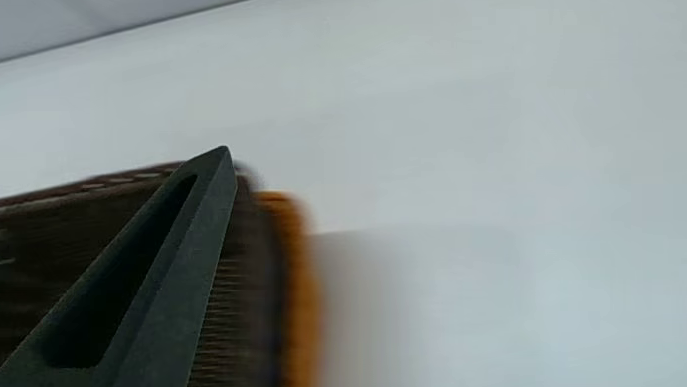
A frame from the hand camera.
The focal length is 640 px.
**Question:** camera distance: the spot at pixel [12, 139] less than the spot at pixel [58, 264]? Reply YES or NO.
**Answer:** NO

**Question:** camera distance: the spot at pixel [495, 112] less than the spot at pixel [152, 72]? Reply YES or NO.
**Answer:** YES

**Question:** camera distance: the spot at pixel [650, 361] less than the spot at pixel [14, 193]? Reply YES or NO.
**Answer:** YES

